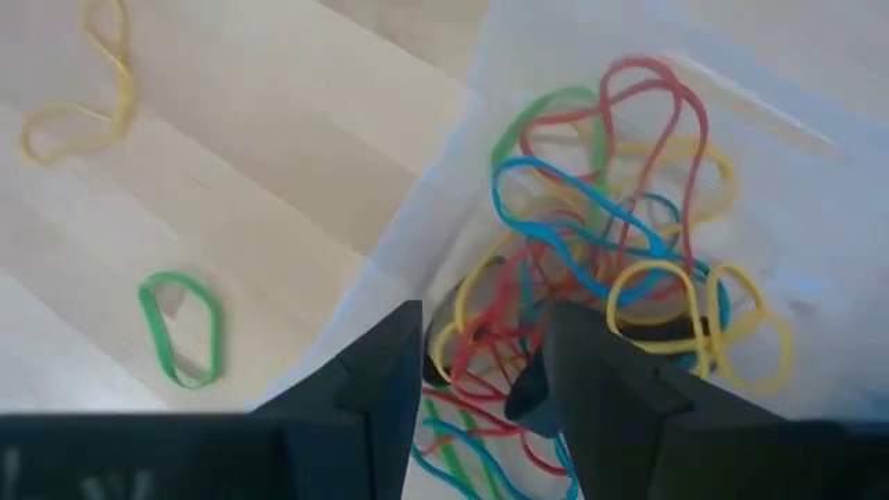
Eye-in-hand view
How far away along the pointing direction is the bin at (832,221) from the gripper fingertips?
66 millimeters
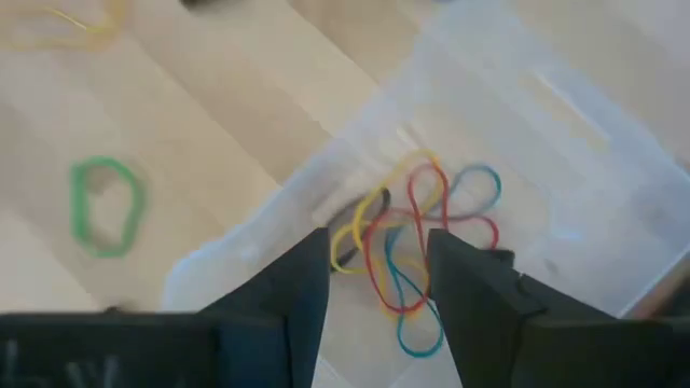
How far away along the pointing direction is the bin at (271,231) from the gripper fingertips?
109 millimeters
